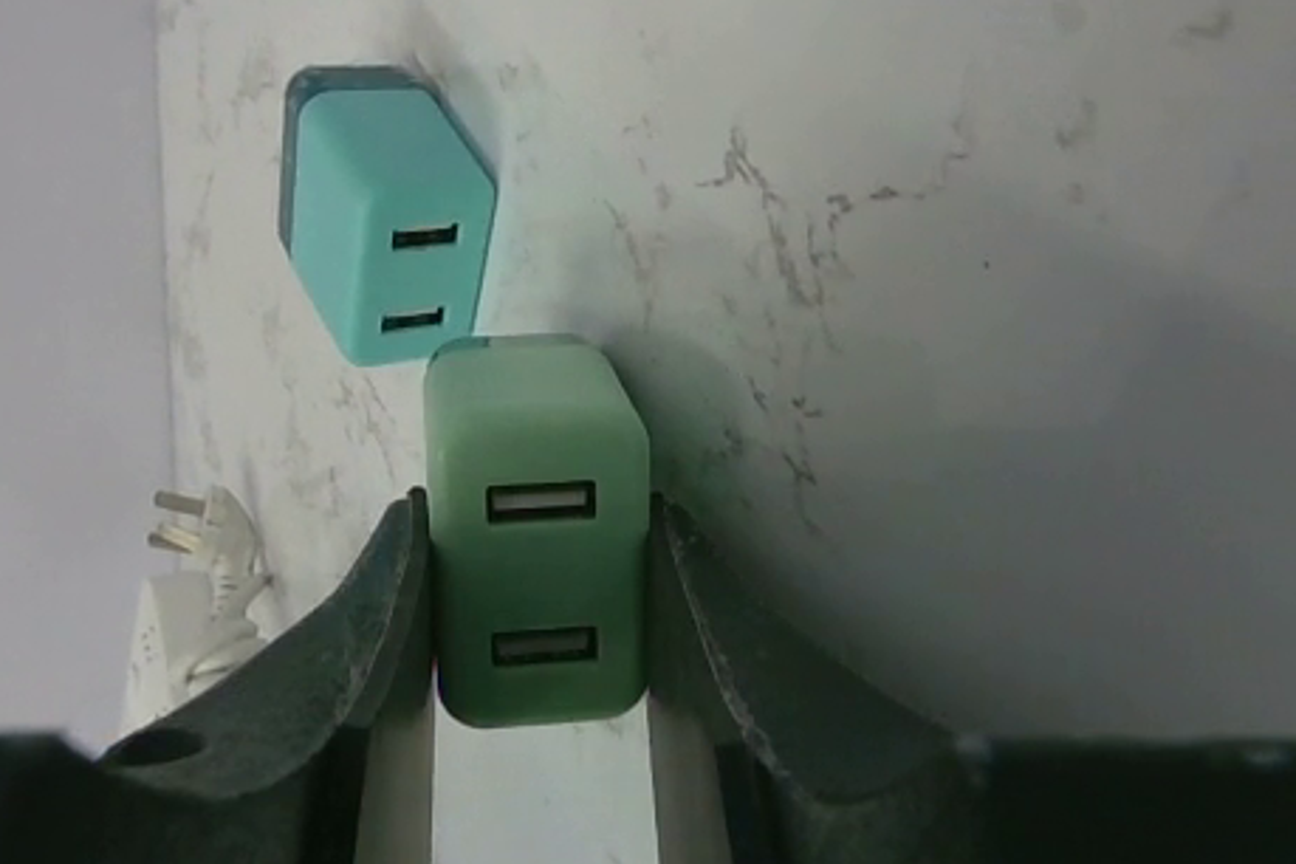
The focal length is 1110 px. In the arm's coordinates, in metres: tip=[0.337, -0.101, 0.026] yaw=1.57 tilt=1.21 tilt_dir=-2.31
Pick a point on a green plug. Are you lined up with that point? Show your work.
Green plug: at (532, 424)
Where the gripper would land if lowered straight down: (661, 505)
Error right in the image: about 0.017 m (as if seen from straight overhead; perspective puts the point's pixel left of the landing spot)
Error up in the image: about 0.018 m
Image right, in the arm's axes = (cos(yaw), sin(yaw)) = (cos(1.57), sin(1.57)) = (0.001, 1.000)
Image up, in the arm's axes = (-sin(yaw), cos(yaw)) = (-1.000, 0.001)
Move = error right * image right + error up * image up = 0.017 * (0.001, 1.000) + 0.018 * (-1.000, 0.001) = (-0.018, 0.017) m
New position = tip + move = (0.337, -0.101) + (-0.018, 0.017) = (0.319, -0.084) m
Length of the move = sqrt((-0.018)^2 + 0.017^2) = 0.025 m
Lined up (within 0.02 m)? 0.025 >= 0.02, so no
